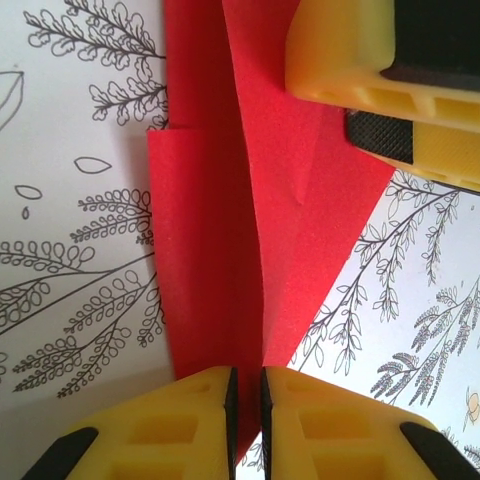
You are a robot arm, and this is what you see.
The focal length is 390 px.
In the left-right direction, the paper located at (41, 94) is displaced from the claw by 40 millimeters to the left.
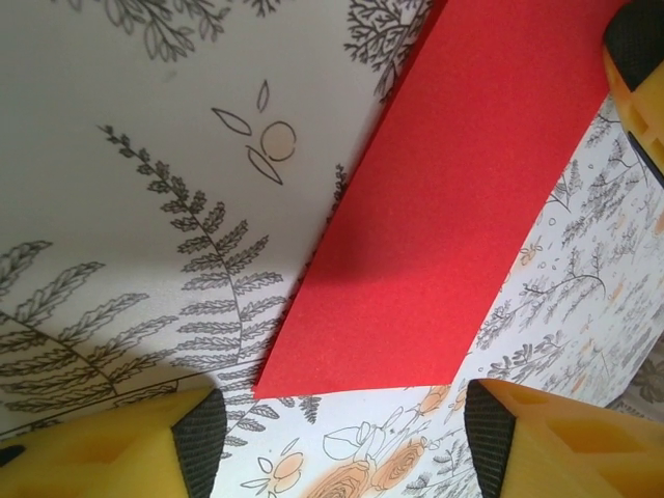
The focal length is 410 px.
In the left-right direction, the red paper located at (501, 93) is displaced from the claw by 42 millimeters to the right.
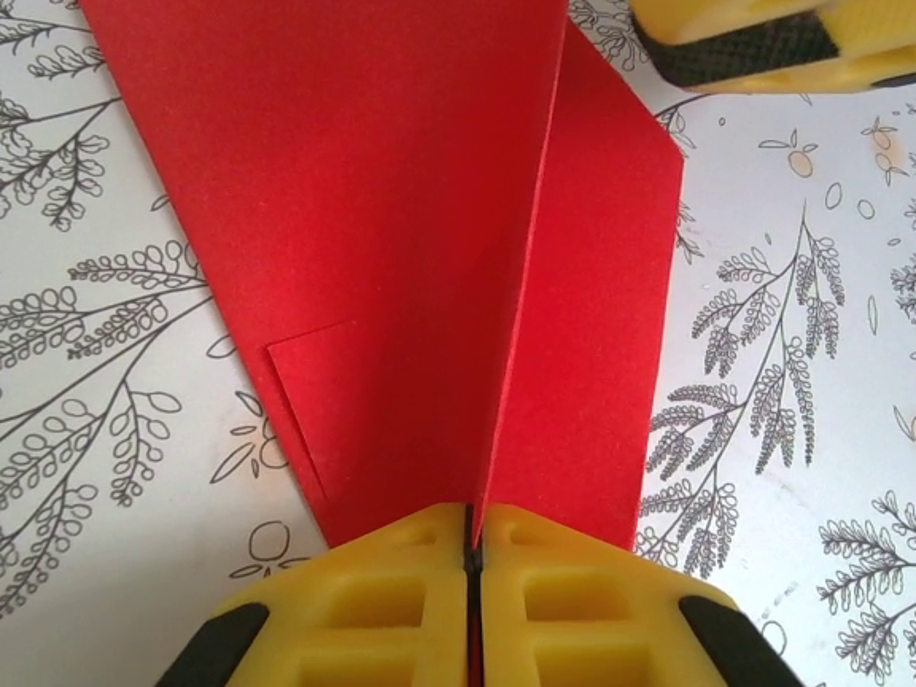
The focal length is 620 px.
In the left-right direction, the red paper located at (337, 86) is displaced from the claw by 26 millimeters to the left.
